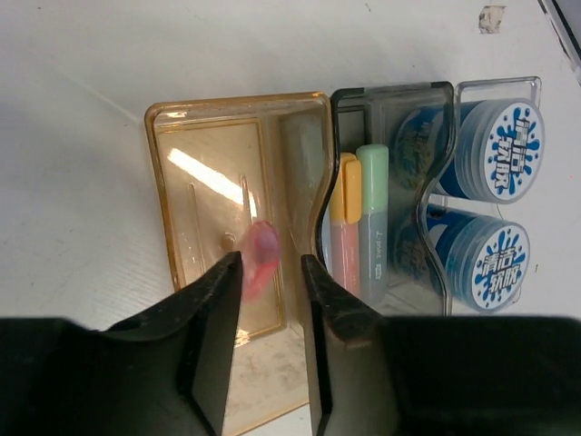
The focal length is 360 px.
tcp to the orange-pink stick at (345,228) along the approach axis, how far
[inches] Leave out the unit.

2.5

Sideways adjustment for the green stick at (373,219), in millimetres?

right 66

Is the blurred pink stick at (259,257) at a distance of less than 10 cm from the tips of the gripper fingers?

yes

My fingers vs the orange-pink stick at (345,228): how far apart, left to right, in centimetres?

right 4.6

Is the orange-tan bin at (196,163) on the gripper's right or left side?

left

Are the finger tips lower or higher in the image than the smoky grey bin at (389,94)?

lower

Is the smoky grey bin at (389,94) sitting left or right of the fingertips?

right

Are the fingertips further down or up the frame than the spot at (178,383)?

up

